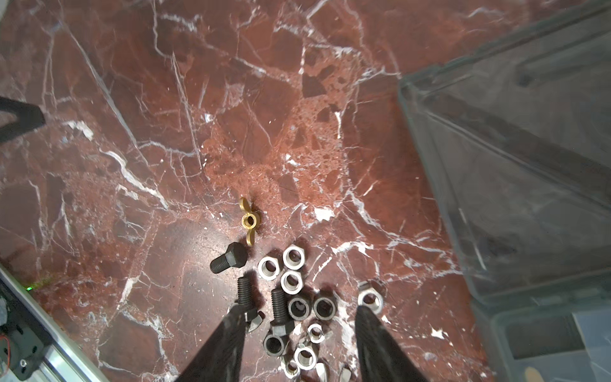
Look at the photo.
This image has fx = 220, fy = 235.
Please say whether the screws at (228, 260) lies to the right of the robot's hand. Write 1 for yes and 0 for no. Answer: 0
How far does the camera sit from the screws at (228, 260)? Answer: 230 mm
